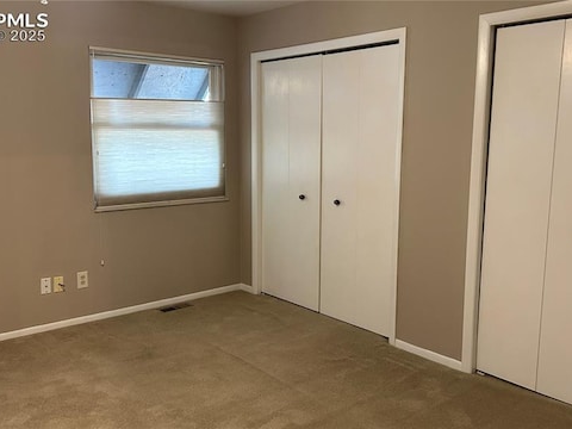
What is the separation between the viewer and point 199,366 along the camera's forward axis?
3.29 m

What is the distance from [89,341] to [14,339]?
0.51m

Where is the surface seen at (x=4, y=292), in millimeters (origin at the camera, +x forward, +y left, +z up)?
(3636, 1863, -516)

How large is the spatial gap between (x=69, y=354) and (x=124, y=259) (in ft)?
3.03

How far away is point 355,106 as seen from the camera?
3.76 metres

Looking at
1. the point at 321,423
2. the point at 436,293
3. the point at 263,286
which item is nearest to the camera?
the point at 321,423

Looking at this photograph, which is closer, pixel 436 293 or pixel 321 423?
pixel 321 423

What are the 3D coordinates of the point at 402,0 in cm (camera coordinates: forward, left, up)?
(336, -70, 129)

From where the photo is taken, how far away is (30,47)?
3.56m

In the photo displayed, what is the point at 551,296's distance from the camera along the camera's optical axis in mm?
2871

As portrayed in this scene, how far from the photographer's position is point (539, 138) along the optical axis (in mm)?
2829

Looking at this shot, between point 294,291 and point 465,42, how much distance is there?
2291 mm

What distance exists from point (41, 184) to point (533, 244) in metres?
3.07

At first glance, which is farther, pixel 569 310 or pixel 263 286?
pixel 263 286

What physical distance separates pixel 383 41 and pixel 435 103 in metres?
0.58

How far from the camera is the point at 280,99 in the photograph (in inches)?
171

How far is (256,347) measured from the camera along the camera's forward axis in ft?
11.7

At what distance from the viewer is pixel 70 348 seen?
11.6 ft

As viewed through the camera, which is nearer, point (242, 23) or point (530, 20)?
point (530, 20)

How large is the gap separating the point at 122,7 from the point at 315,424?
3092 mm

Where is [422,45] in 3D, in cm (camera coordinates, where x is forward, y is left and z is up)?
(327, -80, 99)

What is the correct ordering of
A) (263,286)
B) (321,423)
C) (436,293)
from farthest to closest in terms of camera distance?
1. (263,286)
2. (436,293)
3. (321,423)

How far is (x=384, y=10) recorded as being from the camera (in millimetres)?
3464
